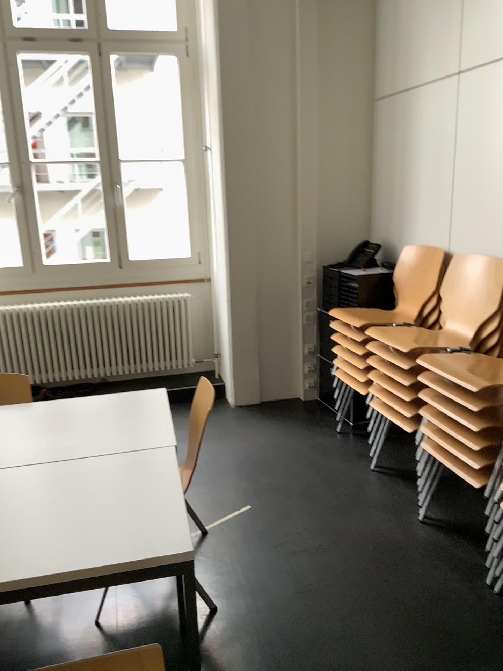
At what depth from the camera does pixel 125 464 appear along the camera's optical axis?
1.85 metres

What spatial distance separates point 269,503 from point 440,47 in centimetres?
266

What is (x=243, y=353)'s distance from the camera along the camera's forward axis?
4.11 m

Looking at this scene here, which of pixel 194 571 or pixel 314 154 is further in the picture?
pixel 314 154

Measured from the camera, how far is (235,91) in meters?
3.71

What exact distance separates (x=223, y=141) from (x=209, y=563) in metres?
2.70

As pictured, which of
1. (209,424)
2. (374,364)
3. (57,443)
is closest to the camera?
(57,443)

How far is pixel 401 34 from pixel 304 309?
1919 mm

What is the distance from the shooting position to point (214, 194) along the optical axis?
13.6ft

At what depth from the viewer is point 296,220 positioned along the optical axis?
402 cm

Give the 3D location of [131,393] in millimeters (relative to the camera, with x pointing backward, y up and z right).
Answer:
(-2414, -282, -517)

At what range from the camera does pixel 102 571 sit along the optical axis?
138cm

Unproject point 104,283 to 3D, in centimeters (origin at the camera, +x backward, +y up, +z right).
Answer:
(-432, 35, -113)

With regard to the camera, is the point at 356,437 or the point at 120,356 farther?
the point at 120,356

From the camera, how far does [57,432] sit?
2.11 metres

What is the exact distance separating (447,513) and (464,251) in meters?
1.39

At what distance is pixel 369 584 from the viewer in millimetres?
2289

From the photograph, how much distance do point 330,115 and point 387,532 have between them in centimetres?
276

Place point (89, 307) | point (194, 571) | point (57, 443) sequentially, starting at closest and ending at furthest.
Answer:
point (57, 443), point (194, 571), point (89, 307)

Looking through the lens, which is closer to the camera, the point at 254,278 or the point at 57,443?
the point at 57,443

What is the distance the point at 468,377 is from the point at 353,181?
2.22 meters

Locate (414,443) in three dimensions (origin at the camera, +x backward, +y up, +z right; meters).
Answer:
(-3.37, -0.69, 0.99)

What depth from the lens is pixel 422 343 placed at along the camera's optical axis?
9.05 feet
